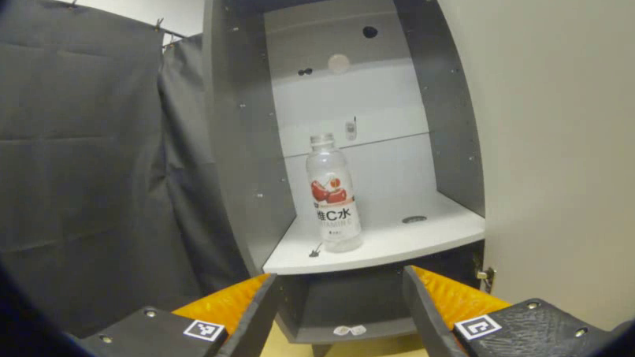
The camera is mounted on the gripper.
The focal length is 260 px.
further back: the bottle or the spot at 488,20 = The bottle.
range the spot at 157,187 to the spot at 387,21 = 112.5 cm.
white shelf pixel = 381,243
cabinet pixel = 239,115
